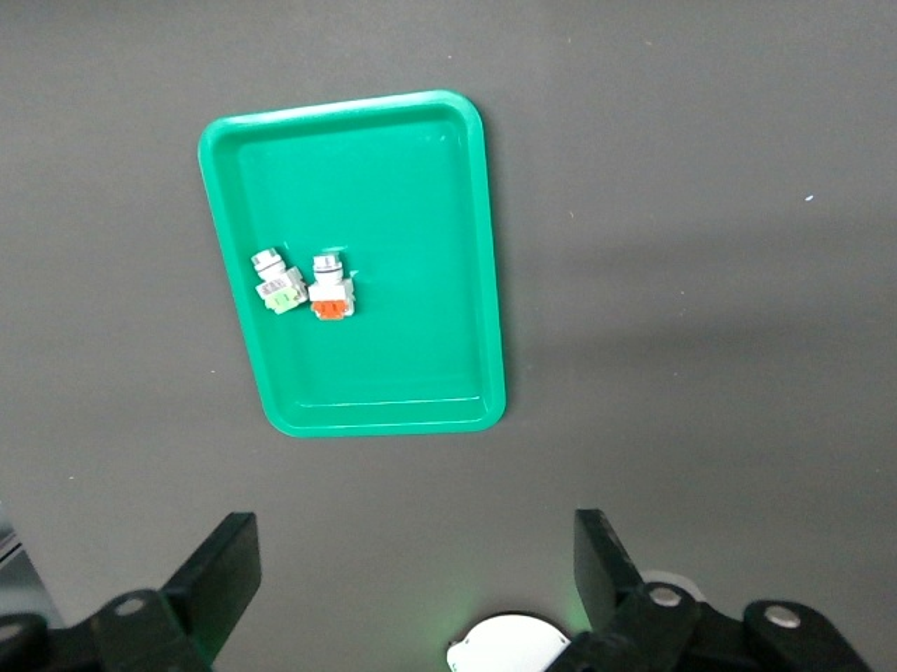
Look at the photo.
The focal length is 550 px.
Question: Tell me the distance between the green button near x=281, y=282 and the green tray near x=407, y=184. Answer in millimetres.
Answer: 158

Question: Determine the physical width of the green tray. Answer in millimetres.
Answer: 265

